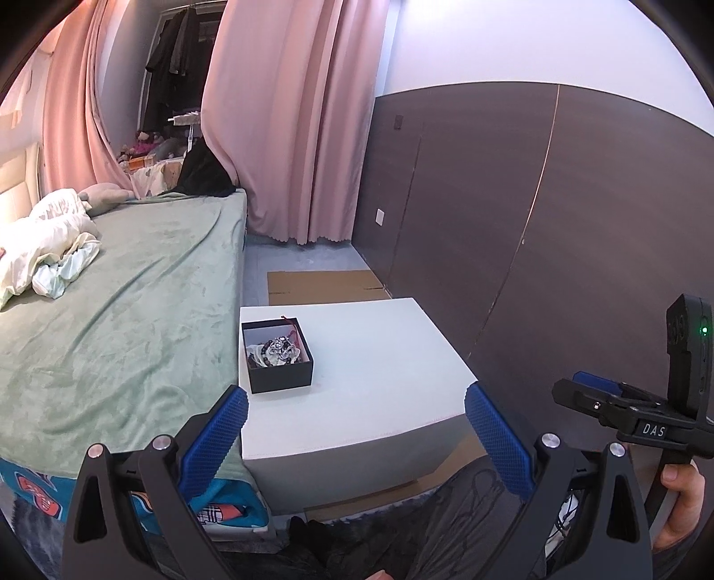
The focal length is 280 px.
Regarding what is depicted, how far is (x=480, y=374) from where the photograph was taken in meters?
0.94

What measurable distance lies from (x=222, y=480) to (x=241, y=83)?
1.89 metres

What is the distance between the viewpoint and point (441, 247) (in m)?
1.15

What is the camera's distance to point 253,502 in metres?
0.33

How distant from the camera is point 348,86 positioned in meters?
1.39

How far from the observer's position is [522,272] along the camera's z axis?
748 millimetres

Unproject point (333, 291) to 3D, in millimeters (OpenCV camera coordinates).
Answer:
(-138, -82, 1583)

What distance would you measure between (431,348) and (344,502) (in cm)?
50.8

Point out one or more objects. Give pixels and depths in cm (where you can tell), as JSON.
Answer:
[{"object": "white table", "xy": [379, 357], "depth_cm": 53.8}, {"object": "small black open box", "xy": [278, 360]}, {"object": "green blanket", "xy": [112, 312]}, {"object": "dark panelled wall", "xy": [536, 223], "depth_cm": 67.5}]

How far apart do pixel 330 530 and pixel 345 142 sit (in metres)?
2.01

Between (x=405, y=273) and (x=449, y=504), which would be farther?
(x=405, y=273)

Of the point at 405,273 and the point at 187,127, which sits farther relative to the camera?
the point at 187,127

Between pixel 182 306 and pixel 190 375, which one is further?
pixel 182 306

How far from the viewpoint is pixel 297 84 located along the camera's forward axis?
4.206 feet

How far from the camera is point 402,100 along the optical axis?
1.27 metres

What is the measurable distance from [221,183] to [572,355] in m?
1.86

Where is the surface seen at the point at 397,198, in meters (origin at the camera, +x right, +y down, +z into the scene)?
(0.230, -0.600, 1.454)

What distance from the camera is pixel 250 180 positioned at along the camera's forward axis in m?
1.57
